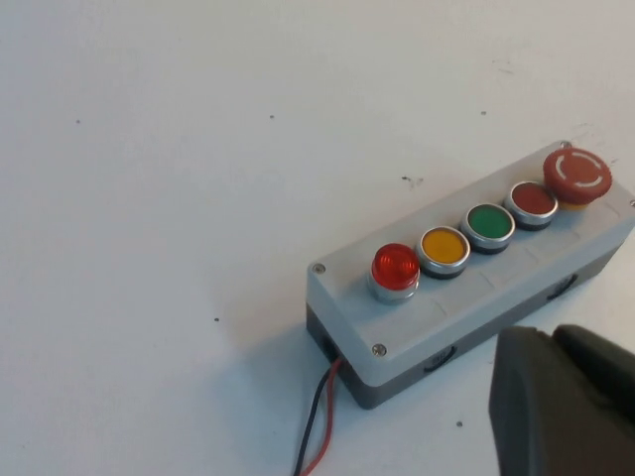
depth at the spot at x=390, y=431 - 35.0 cm.
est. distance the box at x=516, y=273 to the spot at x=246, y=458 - 18.4 cm.
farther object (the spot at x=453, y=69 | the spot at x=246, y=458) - The spot at x=453, y=69.
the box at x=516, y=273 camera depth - 33.8 cm.
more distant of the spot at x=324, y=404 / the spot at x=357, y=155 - The spot at x=357, y=155.
